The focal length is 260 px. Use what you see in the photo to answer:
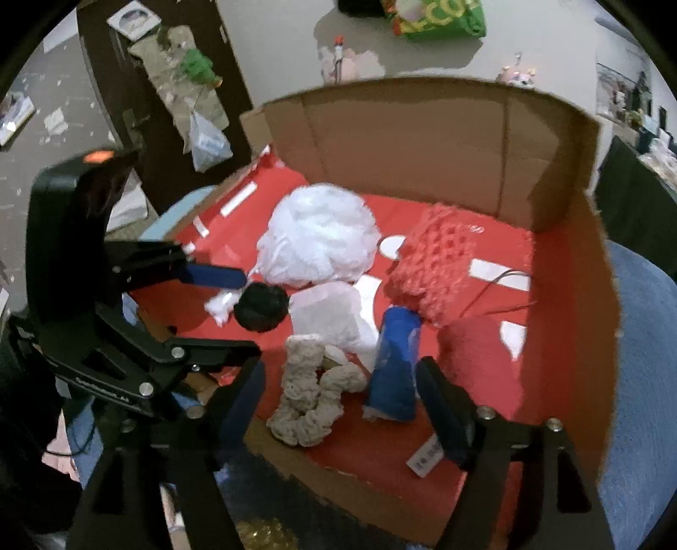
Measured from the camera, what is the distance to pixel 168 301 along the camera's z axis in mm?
212

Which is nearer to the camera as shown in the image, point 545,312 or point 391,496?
point 391,496

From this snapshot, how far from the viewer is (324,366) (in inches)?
5.77

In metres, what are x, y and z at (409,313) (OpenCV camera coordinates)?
(0.046, 0.013, 0.166)

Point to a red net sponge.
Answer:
(431, 270)

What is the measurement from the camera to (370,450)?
0.127m

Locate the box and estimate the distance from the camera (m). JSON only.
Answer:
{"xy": [423, 139], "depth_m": 0.205}

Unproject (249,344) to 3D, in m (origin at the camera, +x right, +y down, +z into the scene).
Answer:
(-0.049, 0.028, 0.135)

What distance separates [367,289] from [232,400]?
0.142 metres

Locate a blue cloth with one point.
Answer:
[643,380]

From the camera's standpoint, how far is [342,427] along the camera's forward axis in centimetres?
13.9

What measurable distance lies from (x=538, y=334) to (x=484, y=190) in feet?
0.474

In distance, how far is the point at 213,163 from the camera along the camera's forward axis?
107.0 cm

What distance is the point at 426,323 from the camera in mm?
173

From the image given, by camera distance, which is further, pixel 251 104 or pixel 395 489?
pixel 251 104

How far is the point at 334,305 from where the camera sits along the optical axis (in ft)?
0.604

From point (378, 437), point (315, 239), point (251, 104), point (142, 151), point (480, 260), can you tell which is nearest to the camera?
point (378, 437)

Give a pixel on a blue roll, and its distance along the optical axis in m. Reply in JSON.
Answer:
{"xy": [395, 359], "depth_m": 0.145}

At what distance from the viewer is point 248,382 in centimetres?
9.3

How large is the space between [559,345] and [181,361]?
0.215m

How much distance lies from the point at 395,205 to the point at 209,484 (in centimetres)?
28.4
